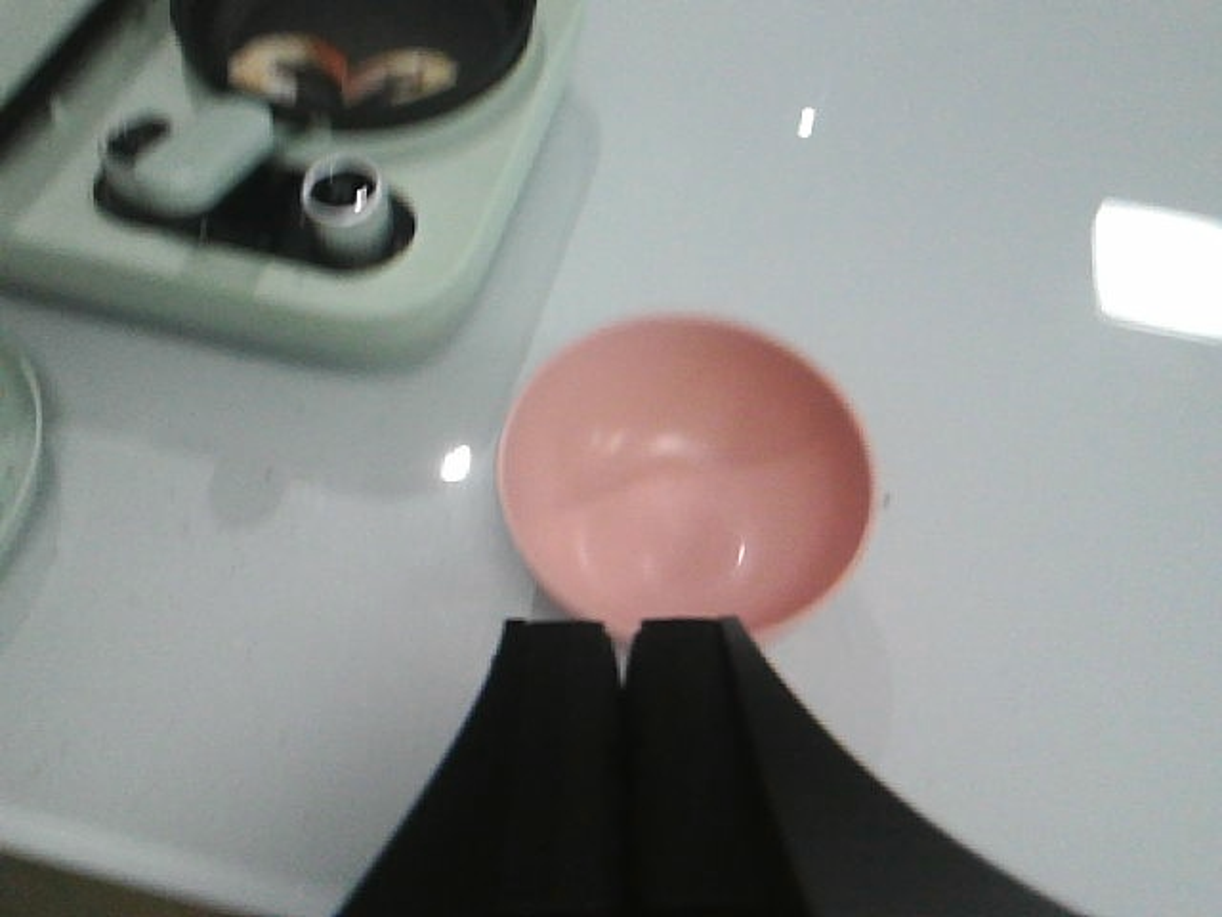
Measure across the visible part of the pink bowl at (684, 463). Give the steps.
Actual size ~ 13.3 cm
Edge pixels: (499, 483), (869, 467)
Apparent size = sqrt((869 - 499)**2 + (483 - 467)**2) = 370 px
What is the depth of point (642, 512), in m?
0.375
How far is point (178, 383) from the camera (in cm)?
41.5
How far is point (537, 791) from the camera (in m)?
0.087
